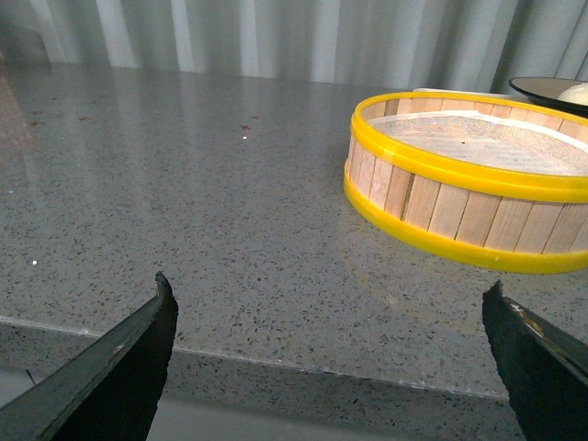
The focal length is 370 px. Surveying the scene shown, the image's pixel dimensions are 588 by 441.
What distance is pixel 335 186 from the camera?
337 mm

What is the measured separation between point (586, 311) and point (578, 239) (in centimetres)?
4.5

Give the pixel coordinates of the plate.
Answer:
(542, 89)

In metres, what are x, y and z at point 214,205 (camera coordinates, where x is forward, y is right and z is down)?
(0.296, -0.064, -0.017)

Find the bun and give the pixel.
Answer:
[578,92]

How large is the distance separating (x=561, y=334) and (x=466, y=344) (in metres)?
0.12

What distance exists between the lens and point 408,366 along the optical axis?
0.17 m

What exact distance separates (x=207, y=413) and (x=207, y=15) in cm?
75.1

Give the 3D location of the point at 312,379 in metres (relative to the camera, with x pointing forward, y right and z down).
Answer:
(0.172, 0.009, 0.072)

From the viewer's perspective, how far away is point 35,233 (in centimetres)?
25.2

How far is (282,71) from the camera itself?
77.6 centimetres

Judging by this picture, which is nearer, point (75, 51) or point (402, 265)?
point (402, 265)

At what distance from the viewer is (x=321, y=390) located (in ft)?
0.57

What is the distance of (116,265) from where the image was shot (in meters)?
0.23

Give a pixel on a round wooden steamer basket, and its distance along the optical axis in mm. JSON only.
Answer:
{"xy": [469, 175], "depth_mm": 215}

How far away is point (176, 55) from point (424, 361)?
0.79 meters

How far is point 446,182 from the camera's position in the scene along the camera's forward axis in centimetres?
22.3

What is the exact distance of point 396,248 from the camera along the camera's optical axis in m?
0.26

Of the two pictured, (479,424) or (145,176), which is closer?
(479,424)

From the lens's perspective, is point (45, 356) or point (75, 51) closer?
point (45, 356)
